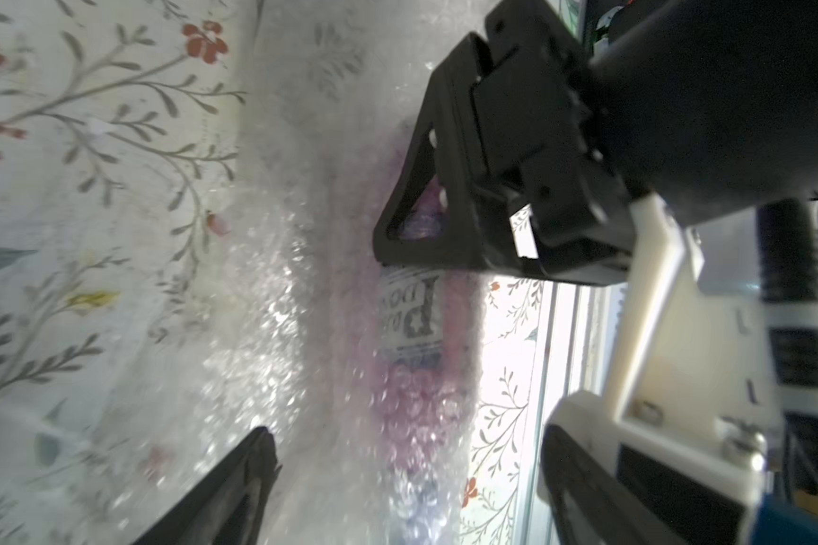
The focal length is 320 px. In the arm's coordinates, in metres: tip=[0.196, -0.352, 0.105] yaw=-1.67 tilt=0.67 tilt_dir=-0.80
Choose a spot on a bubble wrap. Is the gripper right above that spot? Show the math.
Bubble wrap: pixel (296, 352)
Going straight down, the gripper lands at: (331, 362)
Offset right in the picture ≈ -0.018 m
Offset up in the picture ≈ 0.007 m
Picture right, in the arm's axes = (cos(yaw), sin(yaw)) = (cos(-1.67), sin(-1.67)) = (-0.099, -0.995)
Picture up, in the arm's axes = (-sin(yaw), cos(yaw)) = (0.995, -0.099)
Move = offset right × picture right + offset up × picture up = -0.018 × (-0.099, -0.995) + 0.007 × (0.995, -0.099) = (0.009, 0.017) m
New position = tip + move = (0.196, -0.352) + (0.009, 0.017) = (0.205, -0.335) m
Length of the move = √(0.009² + 0.017²) = 0.019 m
Lined up (within 0.02 m)? 0.019 < 0.02, so yes
